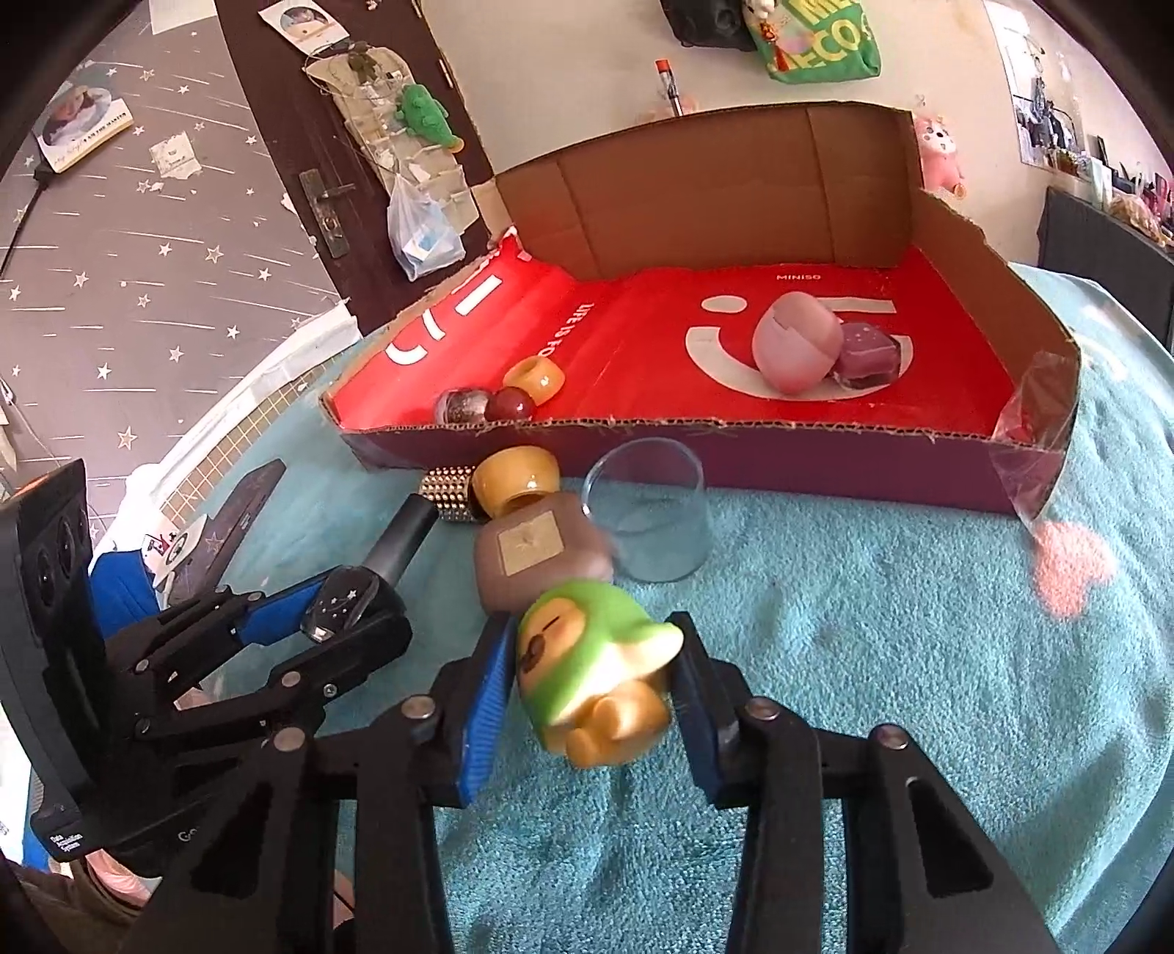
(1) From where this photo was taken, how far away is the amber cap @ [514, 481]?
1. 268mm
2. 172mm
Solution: 2
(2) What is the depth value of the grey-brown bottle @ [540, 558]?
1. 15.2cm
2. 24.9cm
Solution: 1
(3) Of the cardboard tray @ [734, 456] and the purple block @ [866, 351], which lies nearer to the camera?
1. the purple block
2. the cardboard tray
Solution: 2
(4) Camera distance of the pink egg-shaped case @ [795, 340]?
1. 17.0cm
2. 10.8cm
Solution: 1
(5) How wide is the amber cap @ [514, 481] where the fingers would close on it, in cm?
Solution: 2.1cm.
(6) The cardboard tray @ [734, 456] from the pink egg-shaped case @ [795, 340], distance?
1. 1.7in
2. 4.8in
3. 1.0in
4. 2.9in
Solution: 4
